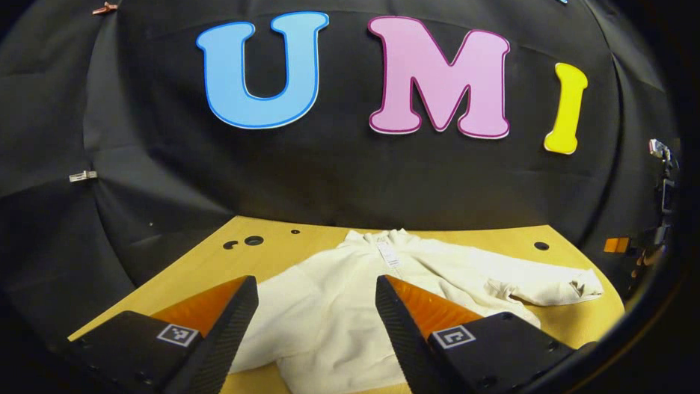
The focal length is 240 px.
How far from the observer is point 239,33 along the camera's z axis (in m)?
0.38

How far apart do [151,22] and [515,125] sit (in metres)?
1.06

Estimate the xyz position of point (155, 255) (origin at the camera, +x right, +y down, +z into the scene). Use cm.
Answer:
(-66.5, 26.0, 61.2)

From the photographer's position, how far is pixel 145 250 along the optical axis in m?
0.58

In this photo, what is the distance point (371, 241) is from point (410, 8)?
0.61 metres

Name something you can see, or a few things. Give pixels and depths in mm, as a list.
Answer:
- cream long-sleeved garment (327,318): 342 mm
- wooden table (262,257): 531 mm

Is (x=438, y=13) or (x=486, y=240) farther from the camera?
(x=486, y=240)

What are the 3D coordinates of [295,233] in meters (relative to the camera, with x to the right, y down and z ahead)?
(-0.148, 0.118, 0.647)

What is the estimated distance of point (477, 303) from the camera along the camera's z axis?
1.131 ft

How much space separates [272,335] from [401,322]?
29.4 cm

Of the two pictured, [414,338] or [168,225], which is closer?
[414,338]

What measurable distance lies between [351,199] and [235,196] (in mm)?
340

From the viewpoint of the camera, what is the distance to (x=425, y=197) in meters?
0.56

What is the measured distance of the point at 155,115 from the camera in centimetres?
49.4

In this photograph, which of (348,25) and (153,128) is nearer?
(348,25)

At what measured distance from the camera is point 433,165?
1.678ft

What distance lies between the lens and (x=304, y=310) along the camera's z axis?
0.36m

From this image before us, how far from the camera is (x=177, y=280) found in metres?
0.40
